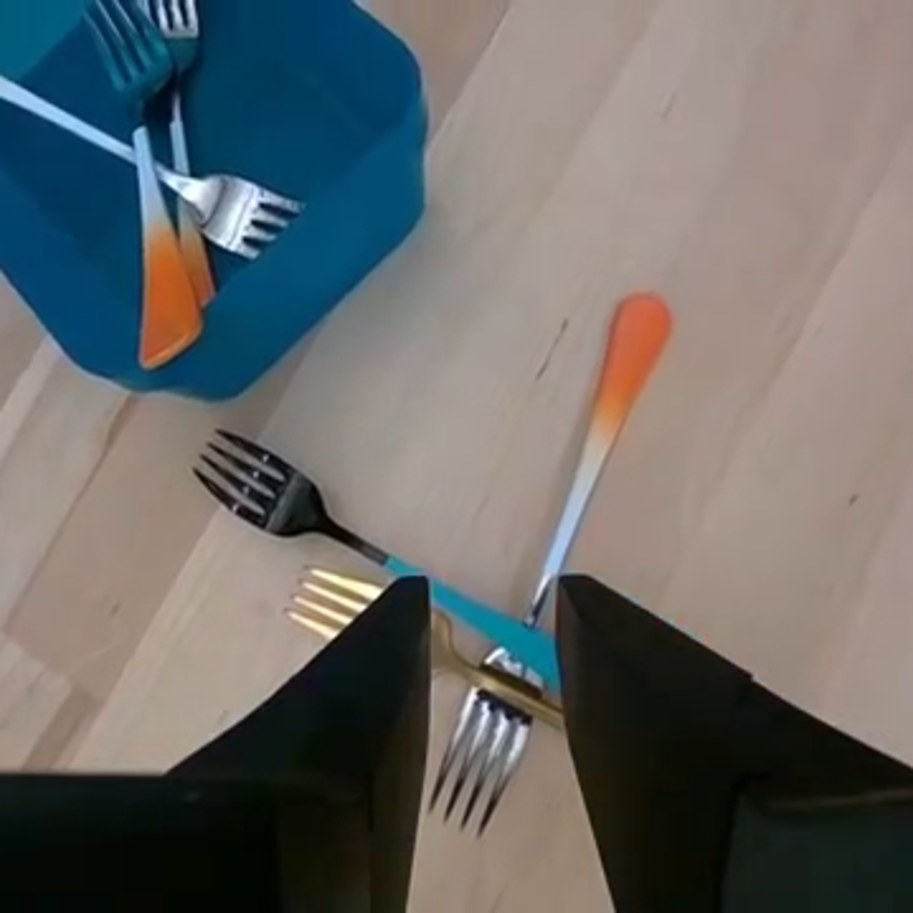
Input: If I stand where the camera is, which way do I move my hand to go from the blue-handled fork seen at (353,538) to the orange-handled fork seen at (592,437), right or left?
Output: Right.
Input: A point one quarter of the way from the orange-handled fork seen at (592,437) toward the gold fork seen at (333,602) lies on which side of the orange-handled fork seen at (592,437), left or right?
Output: Left.
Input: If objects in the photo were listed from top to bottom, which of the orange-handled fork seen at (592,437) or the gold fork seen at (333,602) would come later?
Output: The gold fork.
